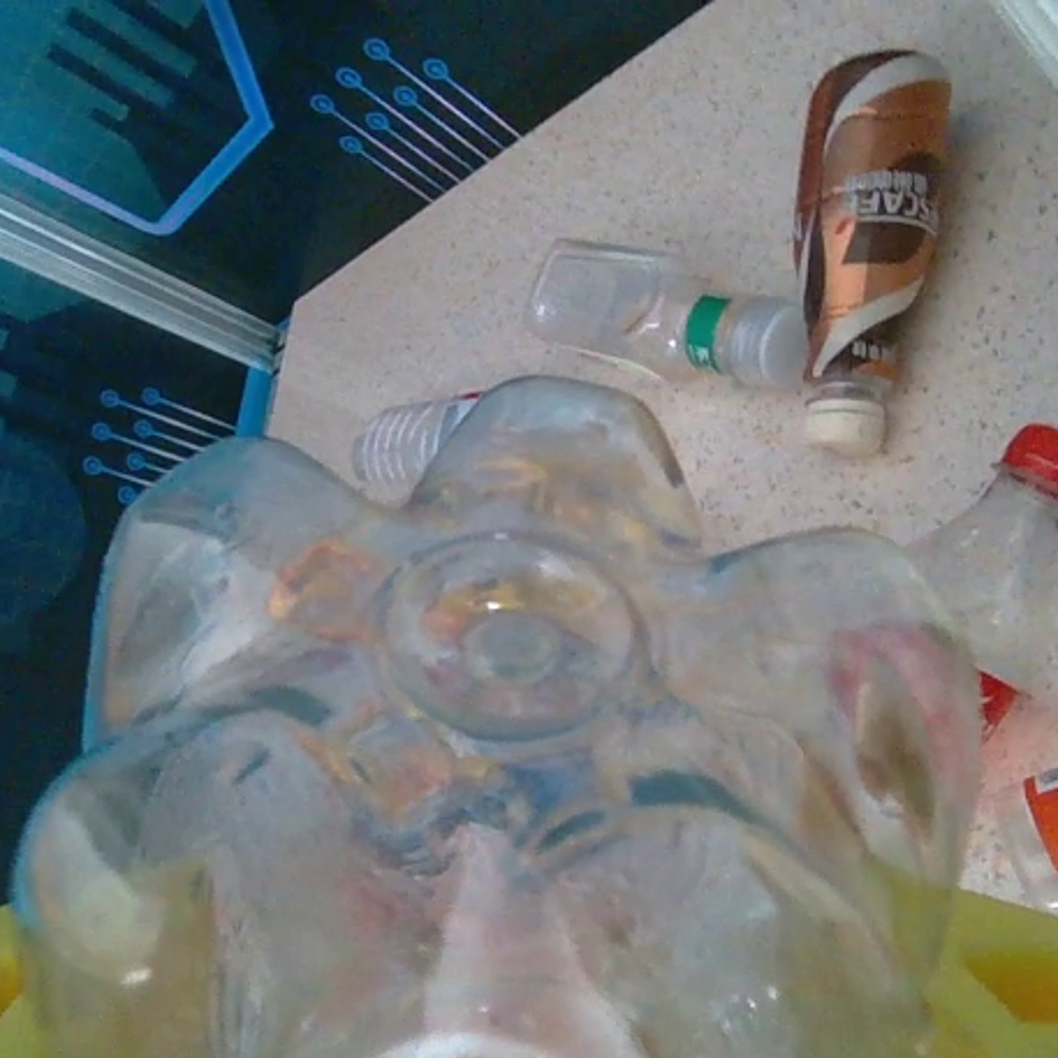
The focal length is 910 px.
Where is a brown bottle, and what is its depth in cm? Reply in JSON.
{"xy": [878, 109], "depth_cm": 37.1}
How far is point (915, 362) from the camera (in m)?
0.390
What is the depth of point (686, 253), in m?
0.518
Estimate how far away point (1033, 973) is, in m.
0.070
